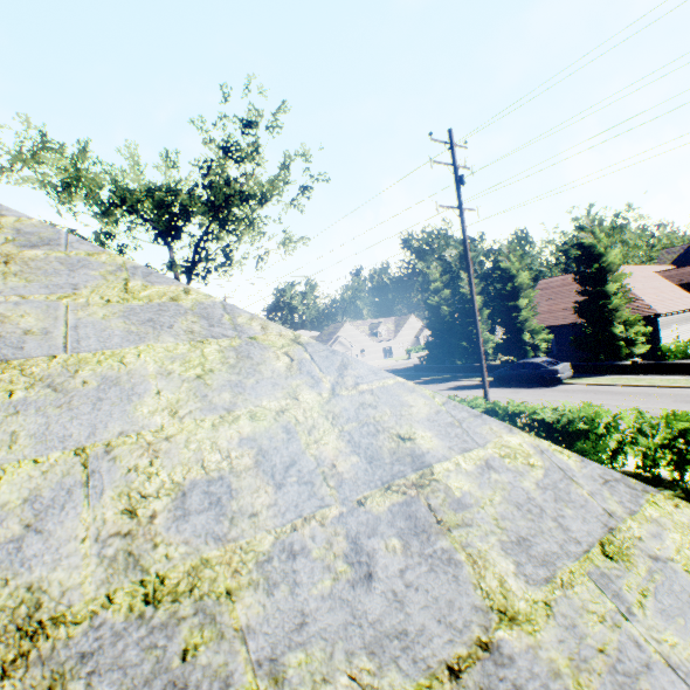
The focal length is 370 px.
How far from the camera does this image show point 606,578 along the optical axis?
890 mm

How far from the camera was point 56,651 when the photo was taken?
60 centimetres

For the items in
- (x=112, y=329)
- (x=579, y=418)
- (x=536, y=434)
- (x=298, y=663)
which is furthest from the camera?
(x=536, y=434)

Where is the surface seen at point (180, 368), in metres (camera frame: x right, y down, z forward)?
(-0.49, 0.07, 1.15)

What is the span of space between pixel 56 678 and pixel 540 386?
2610 cm

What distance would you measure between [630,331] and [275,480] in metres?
30.0

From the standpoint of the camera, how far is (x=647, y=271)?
1330 inches

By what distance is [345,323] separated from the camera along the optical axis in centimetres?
6525

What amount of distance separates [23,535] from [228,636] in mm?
421

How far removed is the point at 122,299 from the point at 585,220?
30.5 meters

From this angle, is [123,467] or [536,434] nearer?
[123,467]

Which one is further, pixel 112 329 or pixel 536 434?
pixel 536 434

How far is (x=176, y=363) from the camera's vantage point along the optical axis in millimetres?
1163

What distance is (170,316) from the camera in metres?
1.35

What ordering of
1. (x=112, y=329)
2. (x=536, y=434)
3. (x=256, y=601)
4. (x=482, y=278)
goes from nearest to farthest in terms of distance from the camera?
(x=256, y=601) < (x=112, y=329) < (x=536, y=434) < (x=482, y=278)

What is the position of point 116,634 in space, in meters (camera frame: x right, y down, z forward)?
(-0.37, 0.47, 0.63)

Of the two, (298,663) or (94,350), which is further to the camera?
(94,350)

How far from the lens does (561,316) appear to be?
99.2 feet

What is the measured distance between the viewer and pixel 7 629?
1.98 feet

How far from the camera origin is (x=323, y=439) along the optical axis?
1.05 metres

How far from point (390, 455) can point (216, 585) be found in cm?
52

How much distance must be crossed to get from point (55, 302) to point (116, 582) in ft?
3.25

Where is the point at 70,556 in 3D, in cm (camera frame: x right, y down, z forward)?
(-49, 38, 70)
